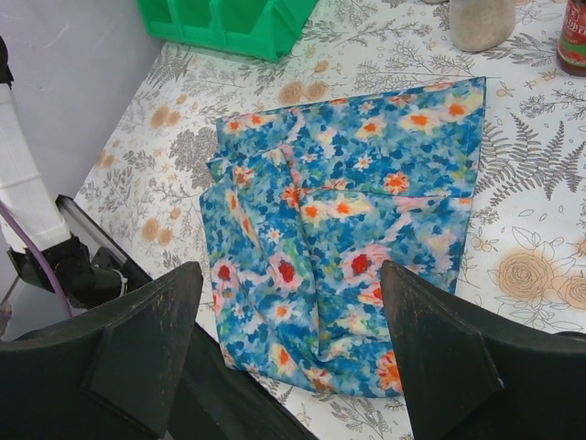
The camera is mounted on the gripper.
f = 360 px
Along the tool axis, the sauce bottle near [572, 40] sits beyond the tool tip by 238 millimetres.
Compared with the fingertips, the sauce bottle near [572, 40] sits off to the side by 241 millimetres right.
